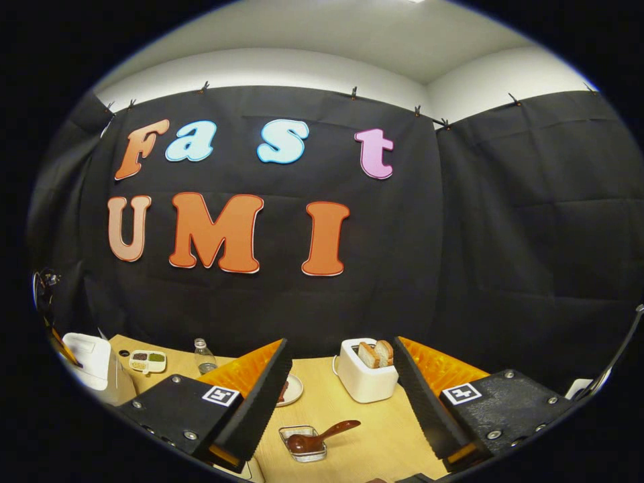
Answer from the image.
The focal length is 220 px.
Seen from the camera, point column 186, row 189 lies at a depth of 67.9 cm.
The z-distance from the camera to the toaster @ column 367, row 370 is 42.0 cm.
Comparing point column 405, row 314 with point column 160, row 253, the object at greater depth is point column 405, row 314.
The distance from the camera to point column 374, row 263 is 83.3 cm.
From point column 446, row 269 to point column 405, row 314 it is 30.2 cm.
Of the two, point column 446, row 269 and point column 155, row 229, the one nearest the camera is point column 155, row 229.
